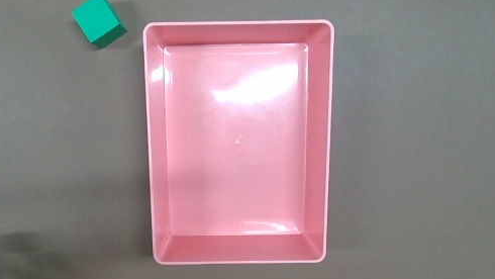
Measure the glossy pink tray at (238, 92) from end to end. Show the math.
Real size ≈ 32.6 cm
Endpoints: (238, 22), (242, 262)
Apparent size = √((242 - 238)² + (262 - 22)²) = 240 px
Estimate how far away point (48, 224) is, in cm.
64.6
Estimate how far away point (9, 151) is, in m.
0.622
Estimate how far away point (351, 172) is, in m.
0.621
